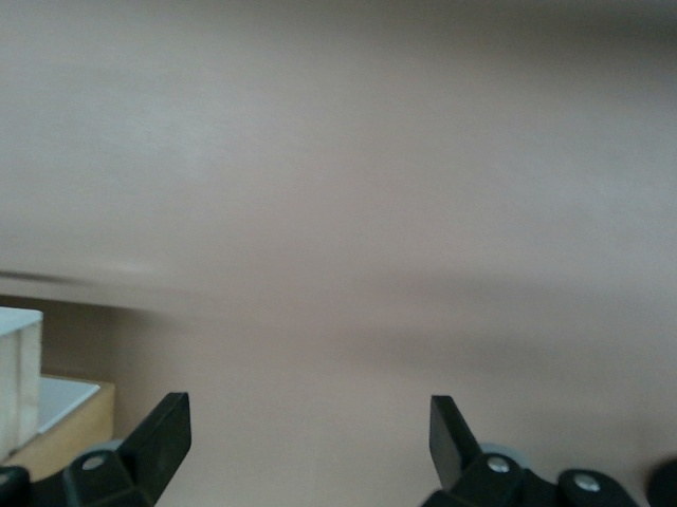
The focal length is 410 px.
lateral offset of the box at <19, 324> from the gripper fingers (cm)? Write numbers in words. left: twenty-seven centimetres
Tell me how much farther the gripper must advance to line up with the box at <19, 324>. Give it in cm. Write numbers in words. twenty centimetres
